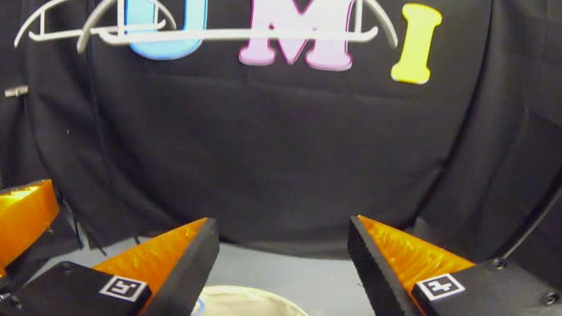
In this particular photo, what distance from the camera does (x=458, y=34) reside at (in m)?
0.732

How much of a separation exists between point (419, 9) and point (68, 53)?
124.6cm

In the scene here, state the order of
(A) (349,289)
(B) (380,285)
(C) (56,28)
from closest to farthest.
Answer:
(B) (380,285) → (C) (56,28) → (A) (349,289)

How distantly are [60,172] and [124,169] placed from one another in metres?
0.367

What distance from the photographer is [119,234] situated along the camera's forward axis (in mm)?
1166

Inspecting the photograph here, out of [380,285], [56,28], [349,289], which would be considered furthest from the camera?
[349,289]

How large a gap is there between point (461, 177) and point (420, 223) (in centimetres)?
32.2

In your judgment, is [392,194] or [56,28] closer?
[56,28]

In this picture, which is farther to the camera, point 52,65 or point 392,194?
point 392,194

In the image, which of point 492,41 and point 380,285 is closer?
point 380,285

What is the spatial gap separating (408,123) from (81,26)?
125.0 centimetres

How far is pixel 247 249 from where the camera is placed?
3.950 ft

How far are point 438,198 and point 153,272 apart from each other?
1284 millimetres

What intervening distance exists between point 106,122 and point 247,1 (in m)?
0.698

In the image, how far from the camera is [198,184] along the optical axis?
3.325 ft

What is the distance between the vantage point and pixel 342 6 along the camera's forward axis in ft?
2.218

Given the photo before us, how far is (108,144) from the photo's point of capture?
90.4cm

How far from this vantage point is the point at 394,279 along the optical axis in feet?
0.302

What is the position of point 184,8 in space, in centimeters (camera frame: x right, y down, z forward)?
(-29.4, -49.0, 65.5)

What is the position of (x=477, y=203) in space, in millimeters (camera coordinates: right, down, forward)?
(827, 272, 935)

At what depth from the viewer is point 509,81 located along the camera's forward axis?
2.389 feet

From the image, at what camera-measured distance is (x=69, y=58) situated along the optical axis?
27.45 inches

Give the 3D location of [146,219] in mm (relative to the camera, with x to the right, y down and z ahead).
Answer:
(-605, 348, 1117)
